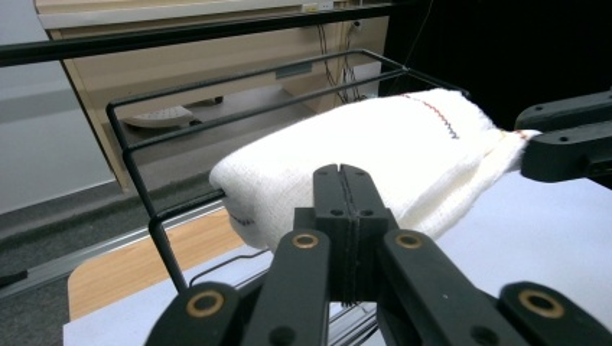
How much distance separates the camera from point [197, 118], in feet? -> Approx. 5.8 ft
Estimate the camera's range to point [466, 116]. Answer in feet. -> Approx. 0.5 ft
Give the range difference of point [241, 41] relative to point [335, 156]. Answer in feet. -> Approx. 3.9 ft
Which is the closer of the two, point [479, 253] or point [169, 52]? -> Point [479, 253]
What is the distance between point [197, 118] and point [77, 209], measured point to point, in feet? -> Approx. 2.4 ft
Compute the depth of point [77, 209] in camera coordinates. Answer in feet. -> Approx. 4.2 ft
